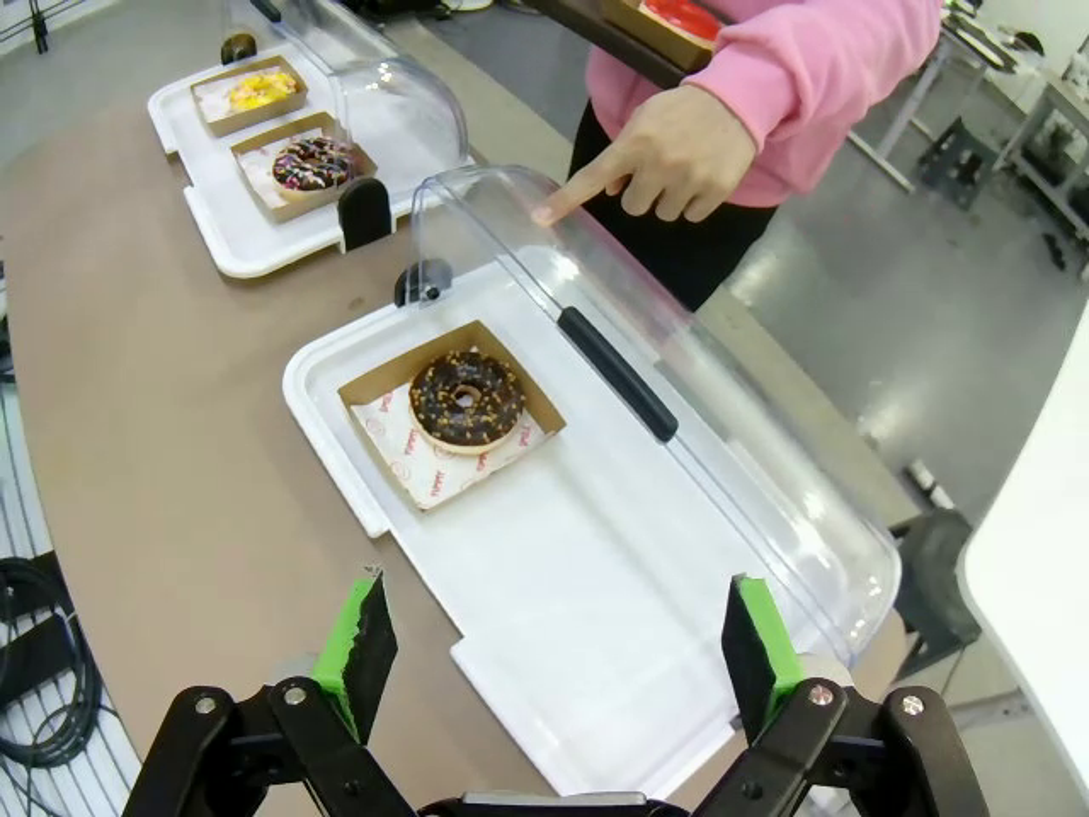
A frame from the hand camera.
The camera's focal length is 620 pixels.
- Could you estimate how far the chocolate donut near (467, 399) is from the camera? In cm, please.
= 51.1
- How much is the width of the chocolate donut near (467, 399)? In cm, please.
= 9.1
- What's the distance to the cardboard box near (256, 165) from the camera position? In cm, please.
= 62.0
